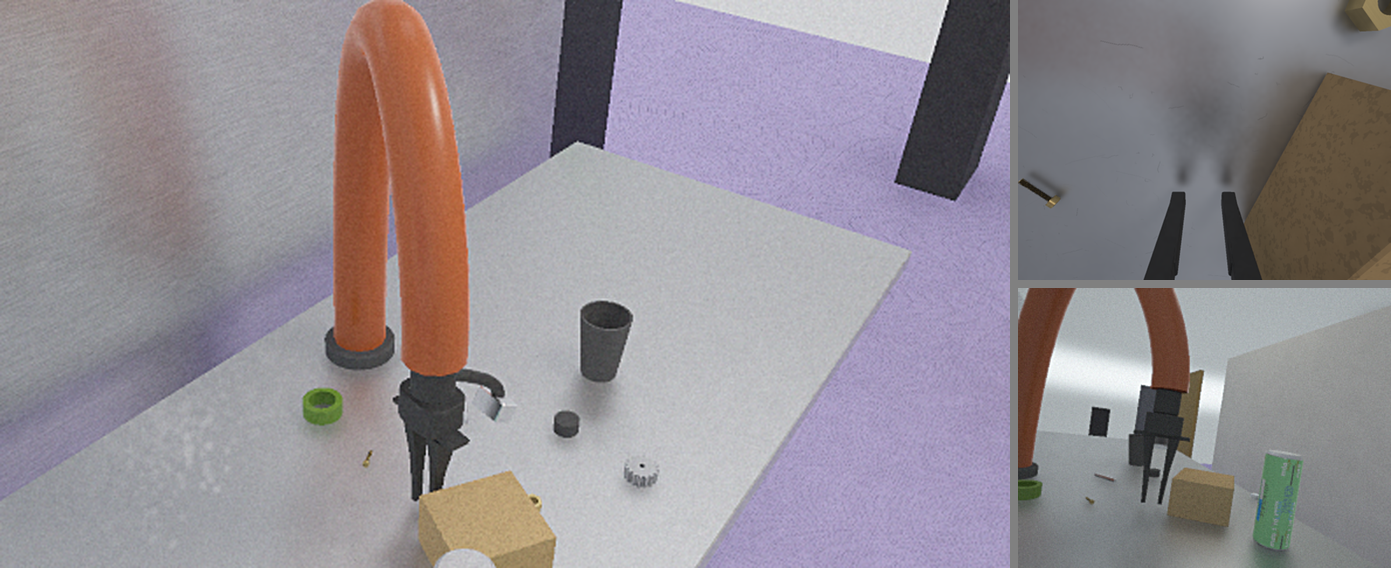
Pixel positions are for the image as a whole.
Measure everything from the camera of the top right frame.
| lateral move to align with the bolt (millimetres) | 99 left |
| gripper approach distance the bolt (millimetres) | 5 |
